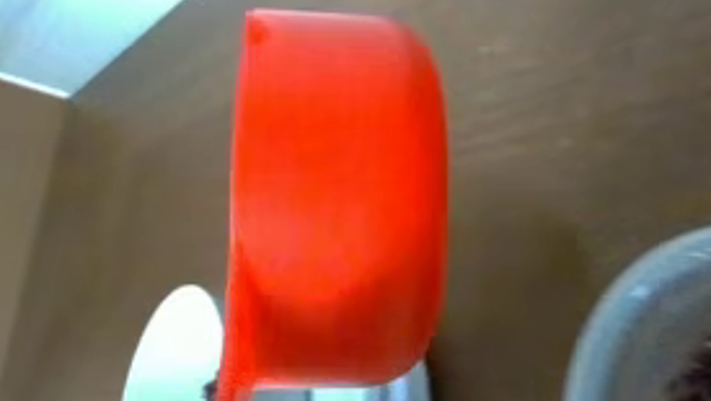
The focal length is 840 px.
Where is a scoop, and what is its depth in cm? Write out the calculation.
Position in the image: (339, 112)
Endpoints: (326, 386), (351, 17)
Size in pixels = √((351 − 326)² + (386 − 17)²) = 370 px
True size ≈ 5.1 cm
Depth = focal length × true size / size in pixels = 840 × 5.1 / 370 = 11.6 cm
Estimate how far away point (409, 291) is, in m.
0.104
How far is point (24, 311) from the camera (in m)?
1.091
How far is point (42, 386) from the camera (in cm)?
91.1
